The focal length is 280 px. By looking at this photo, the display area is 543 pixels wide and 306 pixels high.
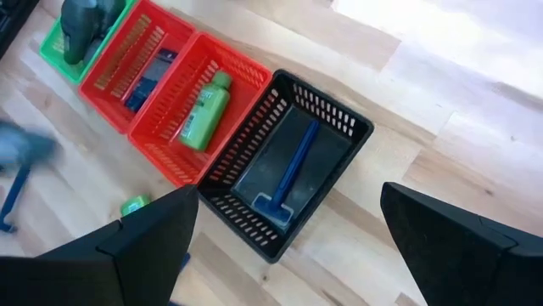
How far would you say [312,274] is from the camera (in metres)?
0.284

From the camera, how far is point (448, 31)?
0.287 m

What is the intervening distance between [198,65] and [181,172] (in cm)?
13.2

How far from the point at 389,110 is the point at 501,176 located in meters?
0.115

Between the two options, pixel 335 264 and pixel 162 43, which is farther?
pixel 162 43

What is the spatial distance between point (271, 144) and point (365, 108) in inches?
4.37

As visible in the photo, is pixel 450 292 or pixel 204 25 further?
pixel 204 25

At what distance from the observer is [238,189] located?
32.2 centimetres

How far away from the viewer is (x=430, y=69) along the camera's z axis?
0.286 m

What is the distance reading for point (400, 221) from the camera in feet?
0.341

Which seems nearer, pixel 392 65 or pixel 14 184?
pixel 392 65

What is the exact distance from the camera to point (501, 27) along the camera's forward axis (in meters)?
0.272

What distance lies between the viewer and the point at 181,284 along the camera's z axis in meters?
0.326

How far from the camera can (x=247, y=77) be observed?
33.3 centimetres

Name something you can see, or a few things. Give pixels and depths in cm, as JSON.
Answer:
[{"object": "black basket", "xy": [288, 161], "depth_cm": 31.0}, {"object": "green bottle", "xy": [208, 110], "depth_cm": 32.7}]

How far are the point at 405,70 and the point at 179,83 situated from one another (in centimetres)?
25.6

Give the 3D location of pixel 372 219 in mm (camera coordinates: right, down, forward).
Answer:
(102, 68, 277)

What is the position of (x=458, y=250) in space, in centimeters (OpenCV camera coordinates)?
(5.2, 2.7, 7.6)
